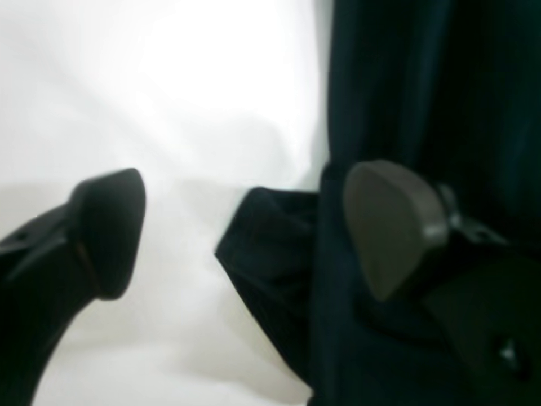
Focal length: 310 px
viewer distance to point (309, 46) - 6.5 inches
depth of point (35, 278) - 2.3 inches
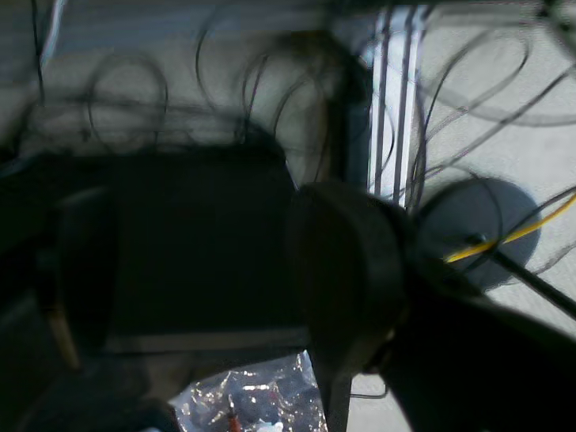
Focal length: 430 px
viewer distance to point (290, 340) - 10.6 inches
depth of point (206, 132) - 27.8 inches
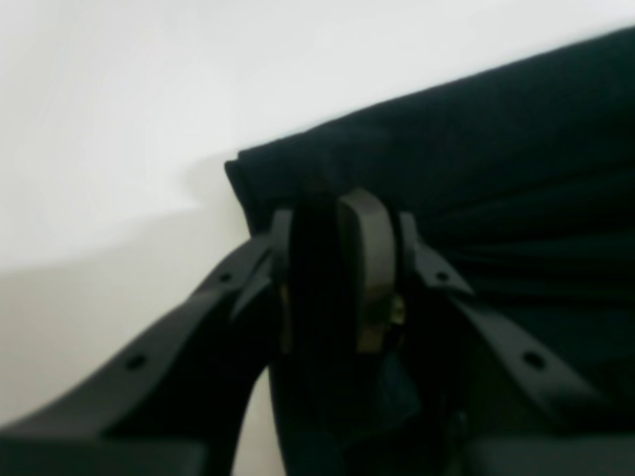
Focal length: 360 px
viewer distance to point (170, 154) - 4.9 inches
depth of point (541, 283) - 4.5 inches
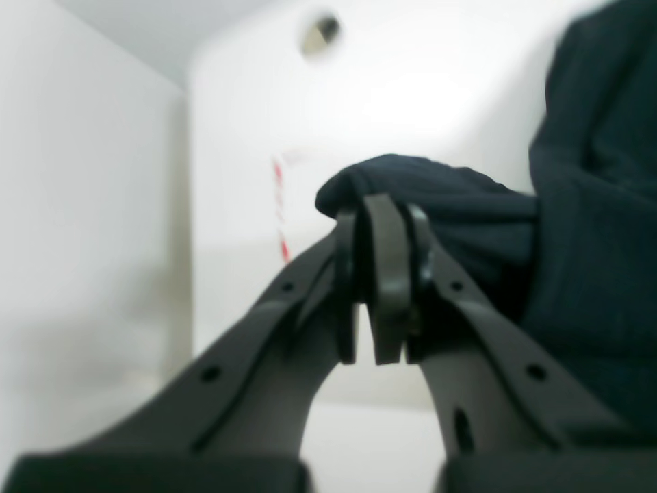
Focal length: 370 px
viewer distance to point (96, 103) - 25.2 inches
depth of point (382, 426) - 14.0 inches
